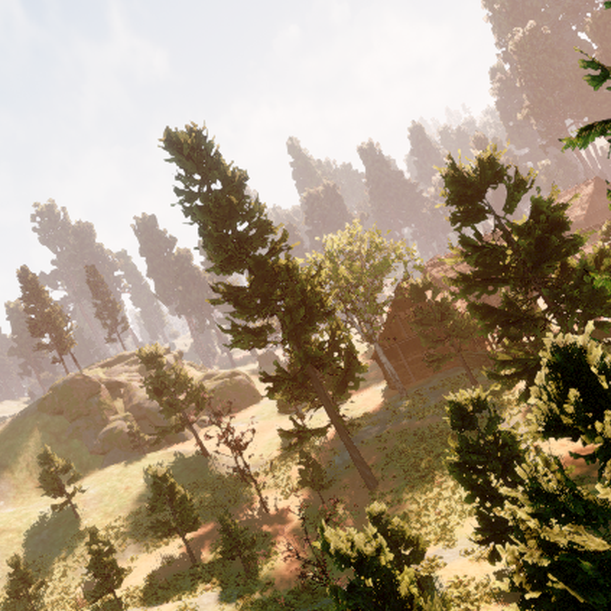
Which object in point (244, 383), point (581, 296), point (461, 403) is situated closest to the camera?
point (461, 403)

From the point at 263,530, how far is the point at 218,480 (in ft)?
30.9

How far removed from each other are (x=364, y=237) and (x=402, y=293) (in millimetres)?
21574

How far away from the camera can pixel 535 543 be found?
21.1 ft

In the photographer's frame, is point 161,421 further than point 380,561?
Yes

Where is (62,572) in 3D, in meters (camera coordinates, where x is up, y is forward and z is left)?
(-17.93, 28.84, 16.32)

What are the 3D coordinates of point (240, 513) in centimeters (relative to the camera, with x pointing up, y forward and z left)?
(-1454, 3153, 466)

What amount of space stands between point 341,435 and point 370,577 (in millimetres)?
18785

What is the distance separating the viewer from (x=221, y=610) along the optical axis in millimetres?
20828

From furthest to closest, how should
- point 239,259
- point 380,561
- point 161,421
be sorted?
point 161,421 → point 239,259 → point 380,561

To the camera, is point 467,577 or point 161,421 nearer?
point 467,577

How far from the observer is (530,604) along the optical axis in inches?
266

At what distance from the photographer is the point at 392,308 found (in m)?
41.1

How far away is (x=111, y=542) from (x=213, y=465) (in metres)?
10.3

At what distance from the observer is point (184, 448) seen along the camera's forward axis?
4662 centimetres

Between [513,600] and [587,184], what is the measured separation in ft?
235

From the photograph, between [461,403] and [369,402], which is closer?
[461,403]

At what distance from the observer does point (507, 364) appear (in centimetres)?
2073

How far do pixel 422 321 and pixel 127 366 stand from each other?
43.6 meters

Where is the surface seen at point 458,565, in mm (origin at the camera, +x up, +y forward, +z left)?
(-9535, 17402, -5483)

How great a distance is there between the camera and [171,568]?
2671 cm

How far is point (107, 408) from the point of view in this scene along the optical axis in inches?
1924

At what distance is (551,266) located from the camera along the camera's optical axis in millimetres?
21171
